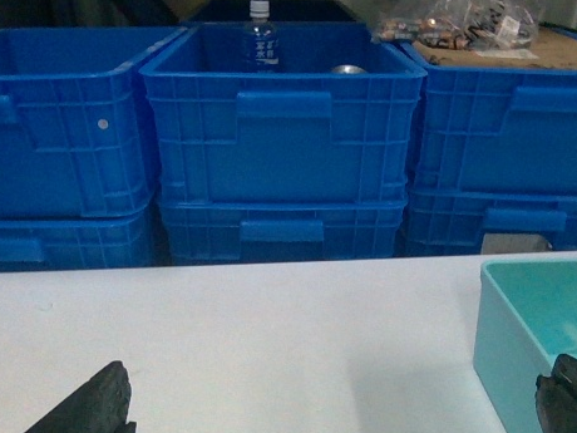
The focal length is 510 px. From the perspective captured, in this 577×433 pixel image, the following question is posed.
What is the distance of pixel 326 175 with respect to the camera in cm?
61.2

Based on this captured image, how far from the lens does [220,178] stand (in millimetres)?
612

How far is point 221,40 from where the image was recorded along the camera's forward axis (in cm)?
91.5

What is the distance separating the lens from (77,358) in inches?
18.03

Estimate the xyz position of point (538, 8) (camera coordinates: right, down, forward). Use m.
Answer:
(0.428, -0.356, 0.888)

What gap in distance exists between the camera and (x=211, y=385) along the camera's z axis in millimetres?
425

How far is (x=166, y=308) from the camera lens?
523 millimetres

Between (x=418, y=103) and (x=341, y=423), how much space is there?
412mm

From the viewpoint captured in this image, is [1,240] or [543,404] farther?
[1,240]

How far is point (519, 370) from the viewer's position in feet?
1.142

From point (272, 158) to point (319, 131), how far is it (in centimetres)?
6.3

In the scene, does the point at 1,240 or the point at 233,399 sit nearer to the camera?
the point at 233,399

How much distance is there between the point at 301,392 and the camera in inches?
16.36

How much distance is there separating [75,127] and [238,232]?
0.718ft

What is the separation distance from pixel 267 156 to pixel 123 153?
159 millimetres

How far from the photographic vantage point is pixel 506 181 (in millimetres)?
658

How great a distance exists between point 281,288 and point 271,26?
49.8 cm

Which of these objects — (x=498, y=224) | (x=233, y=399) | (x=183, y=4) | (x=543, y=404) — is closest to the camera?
(x=543, y=404)

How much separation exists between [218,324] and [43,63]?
0.611 metres

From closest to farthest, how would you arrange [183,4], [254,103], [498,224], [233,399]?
1. [233,399]
2. [254,103]
3. [498,224]
4. [183,4]

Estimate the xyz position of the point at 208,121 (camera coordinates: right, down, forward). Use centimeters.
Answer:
(-8.9, -10.6, 57.9)

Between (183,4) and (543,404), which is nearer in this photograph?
(543,404)

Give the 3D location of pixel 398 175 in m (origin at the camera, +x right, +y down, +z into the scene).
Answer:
(0.133, -0.050, 0.621)
